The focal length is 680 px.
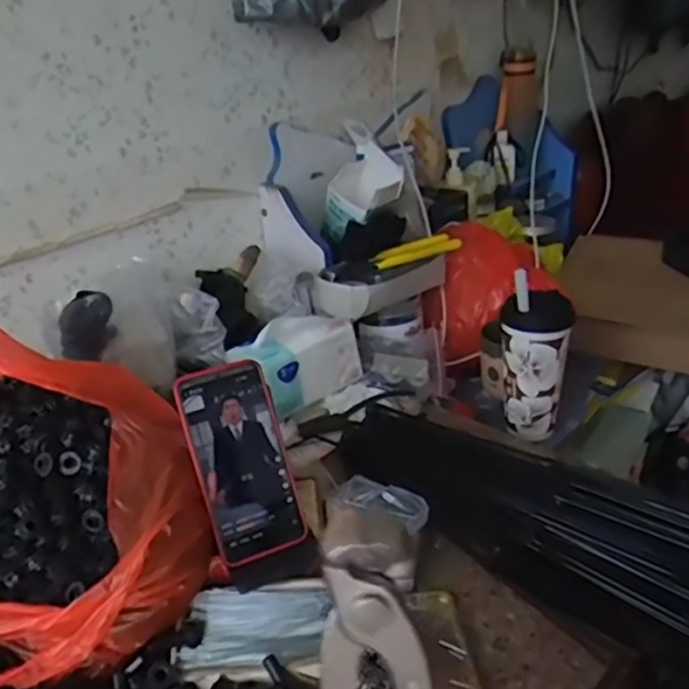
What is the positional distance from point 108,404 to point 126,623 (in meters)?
0.18

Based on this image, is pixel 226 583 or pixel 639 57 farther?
pixel 639 57

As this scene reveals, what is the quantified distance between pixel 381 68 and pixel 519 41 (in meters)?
0.33

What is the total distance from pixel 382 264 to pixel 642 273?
54.9 cm

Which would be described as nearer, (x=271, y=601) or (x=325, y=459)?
(x=271, y=601)

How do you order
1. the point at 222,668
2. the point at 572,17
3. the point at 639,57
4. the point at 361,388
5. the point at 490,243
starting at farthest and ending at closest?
the point at 639,57 → the point at 572,17 → the point at 490,243 → the point at 361,388 → the point at 222,668

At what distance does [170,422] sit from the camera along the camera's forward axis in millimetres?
605

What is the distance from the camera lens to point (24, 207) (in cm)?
76.9

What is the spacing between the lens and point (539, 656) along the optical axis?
538mm

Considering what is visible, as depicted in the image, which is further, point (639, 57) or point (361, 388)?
point (639, 57)

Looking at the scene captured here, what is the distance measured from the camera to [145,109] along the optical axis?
2.748 ft

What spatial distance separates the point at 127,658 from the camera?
515 mm

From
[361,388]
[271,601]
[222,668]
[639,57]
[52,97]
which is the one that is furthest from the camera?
[639,57]

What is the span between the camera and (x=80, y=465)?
0.57 m

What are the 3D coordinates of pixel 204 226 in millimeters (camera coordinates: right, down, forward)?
(-194, -163, 944)

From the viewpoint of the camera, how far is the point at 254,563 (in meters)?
0.58

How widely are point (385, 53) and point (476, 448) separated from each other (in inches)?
26.36

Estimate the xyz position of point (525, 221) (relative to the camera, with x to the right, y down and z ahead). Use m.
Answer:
(0.320, -0.217, 1.204)

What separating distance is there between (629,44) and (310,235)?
3.279 feet

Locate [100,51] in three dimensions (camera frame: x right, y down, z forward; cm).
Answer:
(-27.8, -33.5, 78.0)

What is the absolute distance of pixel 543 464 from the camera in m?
0.72

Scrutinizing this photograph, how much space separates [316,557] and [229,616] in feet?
0.29

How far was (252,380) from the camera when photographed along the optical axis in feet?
1.94
